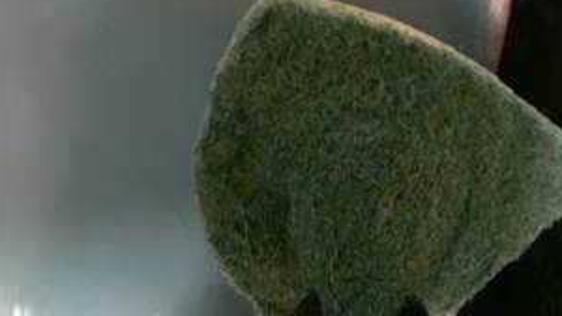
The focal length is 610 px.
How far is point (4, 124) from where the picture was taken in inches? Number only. 4.7
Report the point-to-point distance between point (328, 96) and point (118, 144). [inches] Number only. 2.1
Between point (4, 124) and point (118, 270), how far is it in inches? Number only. 1.4
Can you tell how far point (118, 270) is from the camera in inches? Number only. 5.0
